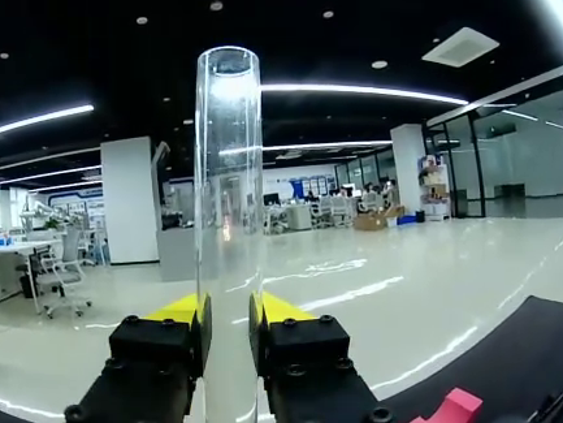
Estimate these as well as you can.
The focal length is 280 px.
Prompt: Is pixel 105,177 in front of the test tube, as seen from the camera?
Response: no

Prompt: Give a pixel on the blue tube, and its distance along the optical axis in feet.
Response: The camera can't see the blue tube from here.

